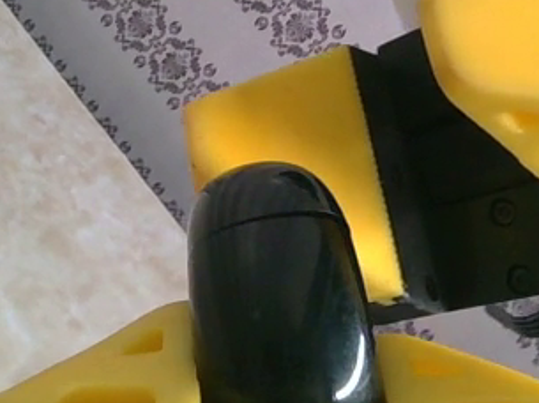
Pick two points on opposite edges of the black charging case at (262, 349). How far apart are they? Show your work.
Real span: about 1.9 cm
Endpoints: (194, 356), (374, 339)
Span in the image = sqrt((374 - 194)^2 + (356 - 339)^2) = 181 px
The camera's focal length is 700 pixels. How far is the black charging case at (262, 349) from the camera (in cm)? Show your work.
Distance = focal length * real span / span in the image = 700 * 1.9 / 181 = 7.3 cm
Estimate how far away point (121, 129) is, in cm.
77.7
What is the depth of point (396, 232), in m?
0.15
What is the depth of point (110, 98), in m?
0.78
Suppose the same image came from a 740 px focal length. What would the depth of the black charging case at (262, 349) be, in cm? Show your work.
Distance = focal length * real span / span in the image = 740 * 1.9 / 181 = 7.8 cm
